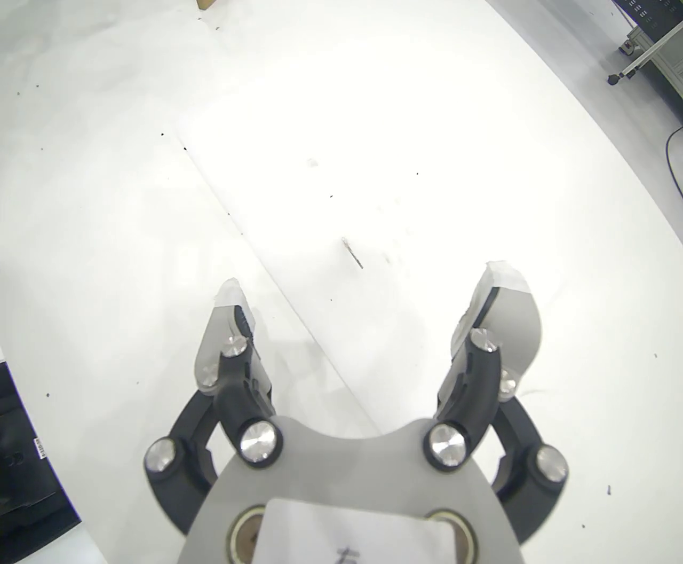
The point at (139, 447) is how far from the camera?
About 0.144 metres

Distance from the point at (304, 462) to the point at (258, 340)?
About 0.125 metres

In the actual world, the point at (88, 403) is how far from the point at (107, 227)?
About 0.119 metres

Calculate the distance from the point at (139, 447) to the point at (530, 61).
About 0.516 metres

